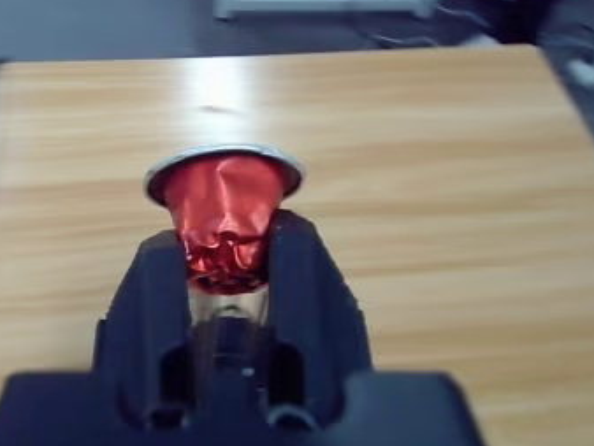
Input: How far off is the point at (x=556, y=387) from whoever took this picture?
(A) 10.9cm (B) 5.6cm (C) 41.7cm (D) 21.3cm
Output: (C) 41.7cm
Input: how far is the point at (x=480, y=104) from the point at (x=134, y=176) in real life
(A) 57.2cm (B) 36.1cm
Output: (B) 36.1cm
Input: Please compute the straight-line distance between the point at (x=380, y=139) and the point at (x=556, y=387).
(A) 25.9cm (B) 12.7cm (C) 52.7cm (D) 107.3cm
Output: (A) 25.9cm
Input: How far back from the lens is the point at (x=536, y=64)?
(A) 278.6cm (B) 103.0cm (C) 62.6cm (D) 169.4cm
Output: (C) 62.6cm
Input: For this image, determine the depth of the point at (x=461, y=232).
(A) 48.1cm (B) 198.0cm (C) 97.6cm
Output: (A) 48.1cm
